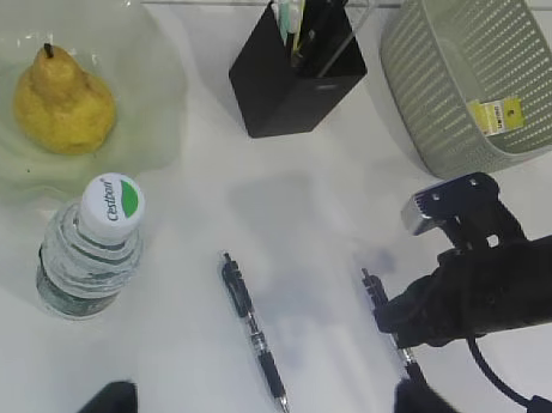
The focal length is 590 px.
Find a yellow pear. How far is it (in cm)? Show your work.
Location: (65, 108)
Opposite edges: (37, 143), (88, 73)
Apparent size = sqrt((88 - 37)^2 + (143 - 73)^2) = 87 px
Real size: about 6.7 cm
Distance = focal length * real size / apparent size = 590 * 6.7 / 87 = 45.4 cm
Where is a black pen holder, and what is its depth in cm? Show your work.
Location: (280, 101)
Opposite edges: (241, 50), (334, 106)
Apparent size = sqrt((334 - 241)^2 + (106 - 50)^2) = 109 px
Real size: about 10.0 cm
Distance = focal length * real size / apparent size = 590 * 10.0 / 109 = 54.1 cm
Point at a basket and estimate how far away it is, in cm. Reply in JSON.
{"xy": [440, 53], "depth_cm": 57.0}
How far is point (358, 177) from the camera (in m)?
0.610
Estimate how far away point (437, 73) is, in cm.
58.2
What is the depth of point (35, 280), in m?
0.453
